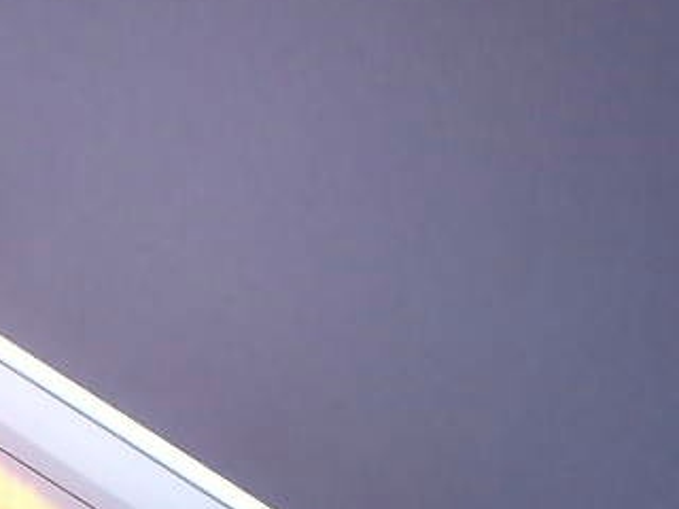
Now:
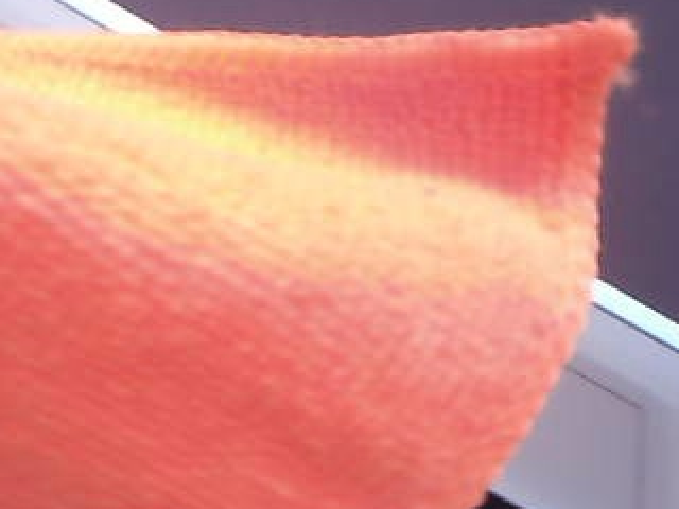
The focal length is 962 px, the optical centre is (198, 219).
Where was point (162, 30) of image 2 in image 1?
[73, 376]
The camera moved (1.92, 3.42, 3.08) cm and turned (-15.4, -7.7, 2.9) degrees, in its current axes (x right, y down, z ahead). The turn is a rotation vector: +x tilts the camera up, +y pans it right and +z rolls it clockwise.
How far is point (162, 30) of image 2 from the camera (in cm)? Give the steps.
Match in image 1: (73, 376)
Lens distortion: small
Without the rotation = (73, 376) rotated by (15.4, 7.7, -2.9) degrees = (206, 118)
Disparity in y = 118 - 30 = 88 px
Pixels from centre = 118 - 219 = -101 px
Depth = (focal length * move down - pixels from centre * move ahead) / disparity = (962 * 3.42 - (-101) * 3.08) / 88 = (3290.04 - (-311.08)) / 88 = 3601.12 / 88 = 40.9 cm
